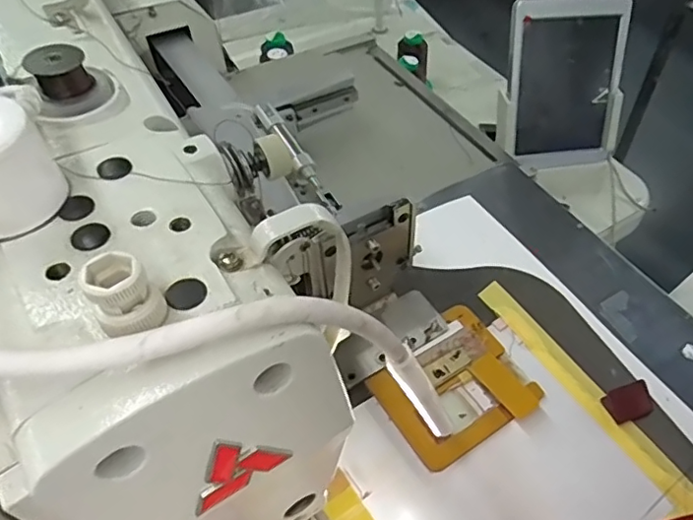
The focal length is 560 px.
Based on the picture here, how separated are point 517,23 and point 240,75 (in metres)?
0.35

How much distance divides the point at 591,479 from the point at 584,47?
511mm

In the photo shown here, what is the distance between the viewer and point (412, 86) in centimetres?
73.6

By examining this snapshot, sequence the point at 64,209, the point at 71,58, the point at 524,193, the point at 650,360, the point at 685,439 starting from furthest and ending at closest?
the point at 524,193, the point at 650,360, the point at 685,439, the point at 71,58, the point at 64,209

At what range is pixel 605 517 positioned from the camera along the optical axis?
37.7cm

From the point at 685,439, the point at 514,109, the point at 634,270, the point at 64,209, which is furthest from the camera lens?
the point at 514,109

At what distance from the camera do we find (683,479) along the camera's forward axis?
388mm

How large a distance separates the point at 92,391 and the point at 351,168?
542mm

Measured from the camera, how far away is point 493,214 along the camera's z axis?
0.58 metres

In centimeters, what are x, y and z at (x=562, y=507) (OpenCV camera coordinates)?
(15.6, 17.9, 38.4)

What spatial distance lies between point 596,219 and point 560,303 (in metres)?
0.30

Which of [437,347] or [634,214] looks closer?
[437,347]

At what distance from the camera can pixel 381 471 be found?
1.335ft

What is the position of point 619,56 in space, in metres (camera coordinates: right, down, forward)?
(0.334, -0.249, 0.658)

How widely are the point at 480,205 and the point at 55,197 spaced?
438 millimetres

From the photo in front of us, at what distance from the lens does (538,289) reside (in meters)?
0.51

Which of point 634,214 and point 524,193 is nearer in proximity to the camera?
point 524,193

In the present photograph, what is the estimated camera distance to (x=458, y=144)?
665 millimetres

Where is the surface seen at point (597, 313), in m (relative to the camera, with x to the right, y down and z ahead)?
(0.228, 0.049, 0.486)

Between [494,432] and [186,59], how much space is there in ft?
1.72

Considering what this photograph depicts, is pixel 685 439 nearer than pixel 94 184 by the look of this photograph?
No

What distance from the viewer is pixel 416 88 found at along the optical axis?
2.411 feet

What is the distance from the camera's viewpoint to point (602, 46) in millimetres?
659
